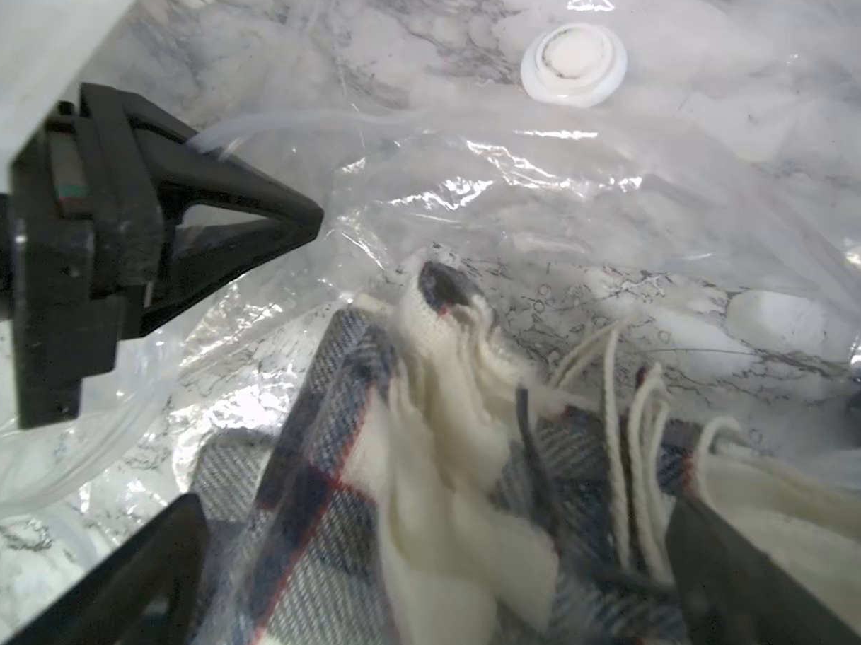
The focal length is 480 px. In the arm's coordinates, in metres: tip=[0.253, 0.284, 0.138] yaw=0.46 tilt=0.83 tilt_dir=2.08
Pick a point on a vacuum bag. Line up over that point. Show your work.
Vacuum bag: at (550, 170)
Going straight down, the gripper lands at: (459, 493)
Error right in the image ≈ 0.051 m
Error up in the image ≈ 0.152 m
Image right, in the arm's axes = (cos(yaw), sin(yaw)) = (cos(0.46), sin(0.46)) = (0.896, 0.444)
Image up, in the arm's axes = (-sin(yaw), cos(yaw)) = (-0.444, 0.896)
Move = error right × image right + error up × image up = 0.051 × (0.896, 0.444) + 0.152 × (-0.444, 0.896) = (-0.022, 0.159) m
New position = tip + move = (0.253, 0.284) + (-0.022, 0.159) = (0.231, 0.443) m
Length of the move = √((-0.022)² + 0.159²) = 0.161 m
Lined up before moving (within 0.02 m)? 0.161 ≥ 0.02, so no
